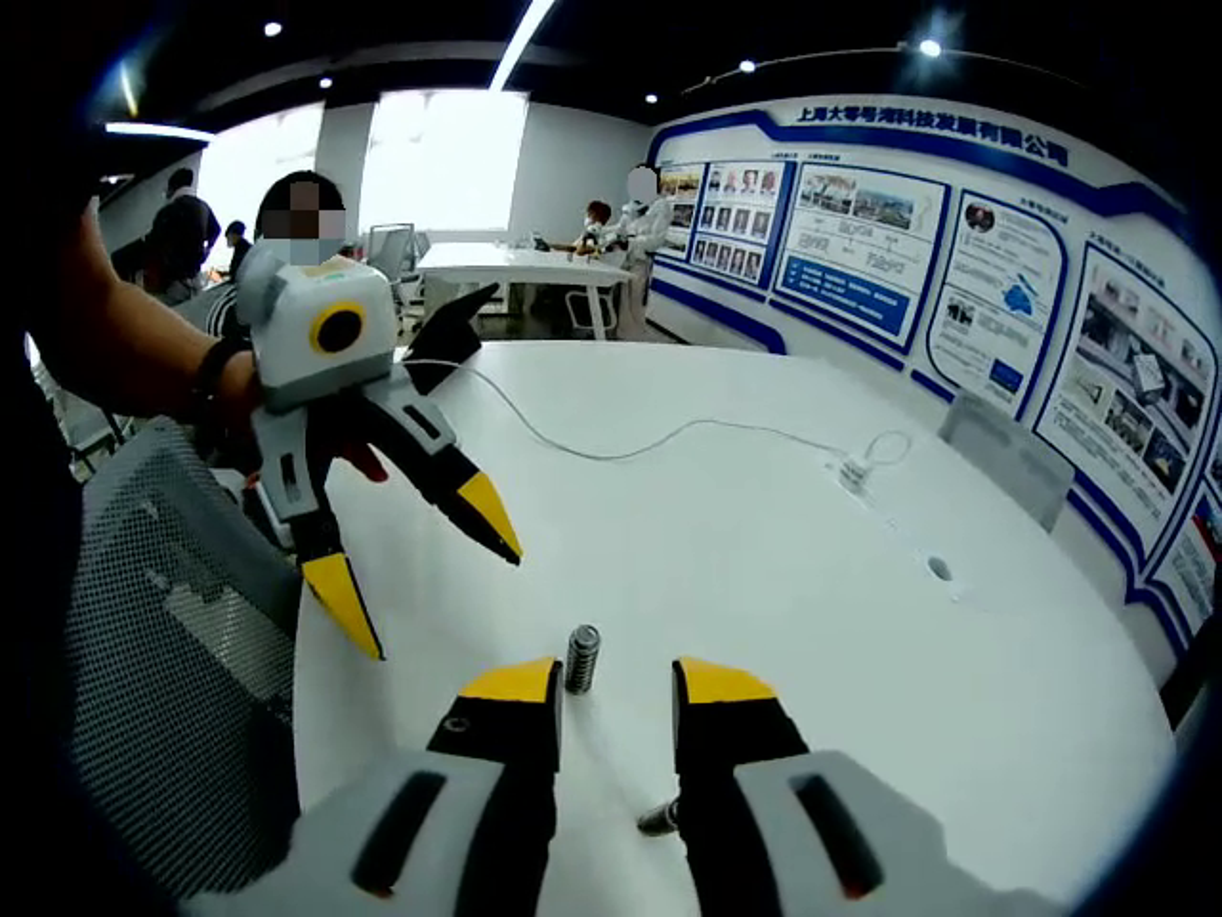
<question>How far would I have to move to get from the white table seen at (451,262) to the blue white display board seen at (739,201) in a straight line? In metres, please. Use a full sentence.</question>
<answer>The vector from the white table seen at (451,262) to the blue white display board seen at (739,201) has a length of 2.387 meters.</answer>
